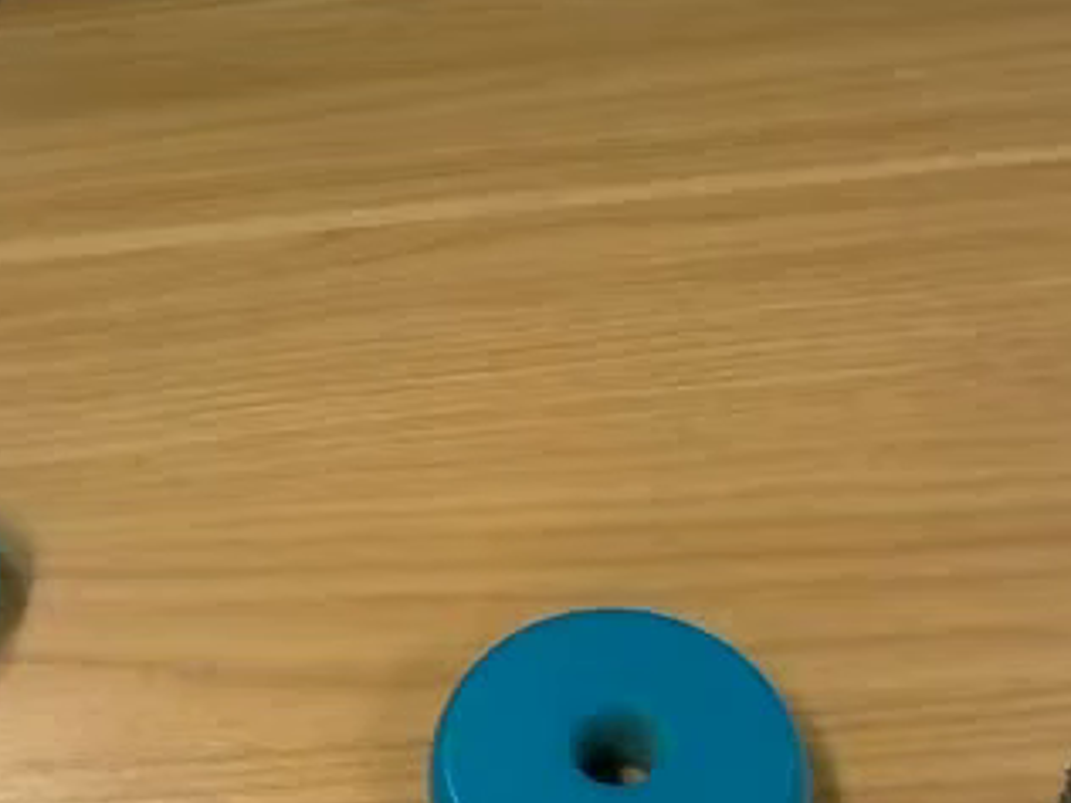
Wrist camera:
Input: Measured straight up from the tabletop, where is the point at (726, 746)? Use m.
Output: 0.020 m
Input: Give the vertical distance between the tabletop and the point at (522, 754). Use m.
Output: 0.020 m
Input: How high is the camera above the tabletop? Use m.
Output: 0.225 m
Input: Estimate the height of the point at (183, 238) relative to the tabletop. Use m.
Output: 0.000 m
